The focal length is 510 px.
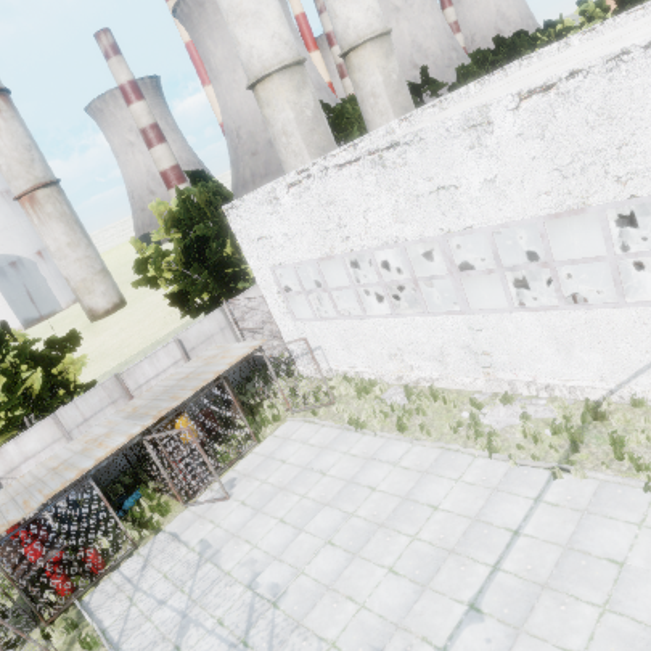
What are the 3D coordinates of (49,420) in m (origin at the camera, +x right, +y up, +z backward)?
(-10.66, -3.66, -18.99)

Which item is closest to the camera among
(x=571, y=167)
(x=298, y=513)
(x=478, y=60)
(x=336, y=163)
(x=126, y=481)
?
(x=571, y=167)

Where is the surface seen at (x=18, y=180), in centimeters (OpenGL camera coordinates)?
(-3588, 1679, -5814)

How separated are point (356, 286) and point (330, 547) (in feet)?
28.0

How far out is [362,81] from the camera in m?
28.4

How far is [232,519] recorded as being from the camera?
1511cm

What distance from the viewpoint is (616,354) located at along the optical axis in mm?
12888

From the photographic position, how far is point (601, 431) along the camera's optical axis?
12799 millimetres

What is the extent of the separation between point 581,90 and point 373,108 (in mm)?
19742

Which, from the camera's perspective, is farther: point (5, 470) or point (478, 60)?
point (478, 60)

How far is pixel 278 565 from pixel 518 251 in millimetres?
13330

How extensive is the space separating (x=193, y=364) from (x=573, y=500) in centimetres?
1415

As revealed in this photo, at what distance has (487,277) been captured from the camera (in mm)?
20084

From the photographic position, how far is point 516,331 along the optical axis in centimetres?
1440

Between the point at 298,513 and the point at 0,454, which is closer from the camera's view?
the point at 298,513

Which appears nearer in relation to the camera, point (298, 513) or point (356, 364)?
point (298, 513)

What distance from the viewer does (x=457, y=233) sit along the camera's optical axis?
1408 centimetres

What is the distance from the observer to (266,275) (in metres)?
20.7

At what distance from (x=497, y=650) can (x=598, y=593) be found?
2042mm

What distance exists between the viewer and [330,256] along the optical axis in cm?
1775

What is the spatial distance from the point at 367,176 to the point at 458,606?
1101 centimetres

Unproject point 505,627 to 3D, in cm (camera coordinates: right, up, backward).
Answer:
(317, -539, -922)

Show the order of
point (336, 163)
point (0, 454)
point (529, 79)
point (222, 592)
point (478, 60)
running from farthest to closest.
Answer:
point (478, 60) > point (529, 79) > point (0, 454) > point (336, 163) > point (222, 592)
